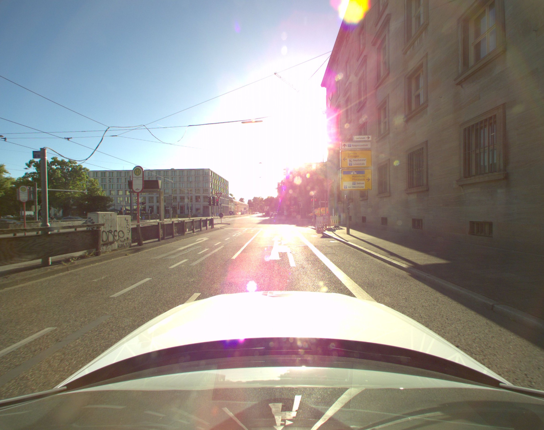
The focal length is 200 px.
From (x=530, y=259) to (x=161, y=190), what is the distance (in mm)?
14398

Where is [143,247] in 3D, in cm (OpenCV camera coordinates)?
(-556, 138, 855)

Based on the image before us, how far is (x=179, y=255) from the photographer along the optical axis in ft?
23.7

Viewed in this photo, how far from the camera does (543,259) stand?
17.2 ft

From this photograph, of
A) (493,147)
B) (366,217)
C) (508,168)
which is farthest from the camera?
(366,217)

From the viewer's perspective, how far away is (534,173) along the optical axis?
5.91m

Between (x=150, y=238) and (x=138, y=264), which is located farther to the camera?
(x=150, y=238)

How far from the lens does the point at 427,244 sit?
319 inches

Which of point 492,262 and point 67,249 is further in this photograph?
point 67,249

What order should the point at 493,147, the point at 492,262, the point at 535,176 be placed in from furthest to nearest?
the point at 493,147, the point at 535,176, the point at 492,262

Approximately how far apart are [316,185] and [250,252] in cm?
5335

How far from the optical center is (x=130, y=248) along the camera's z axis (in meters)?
8.04

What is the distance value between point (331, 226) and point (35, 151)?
730 inches

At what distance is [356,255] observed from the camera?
731 centimetres

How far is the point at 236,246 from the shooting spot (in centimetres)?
932

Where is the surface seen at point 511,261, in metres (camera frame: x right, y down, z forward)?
(6.07, 1.22, 5.23)

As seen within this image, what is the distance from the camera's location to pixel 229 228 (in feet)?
67.2

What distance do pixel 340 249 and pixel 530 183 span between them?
19.4 ft

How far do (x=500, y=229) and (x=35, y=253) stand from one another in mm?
13700

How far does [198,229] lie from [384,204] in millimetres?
14753

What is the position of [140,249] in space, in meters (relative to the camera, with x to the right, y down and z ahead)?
(-5.54, 1.46, 8.35)

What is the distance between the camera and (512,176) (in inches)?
253
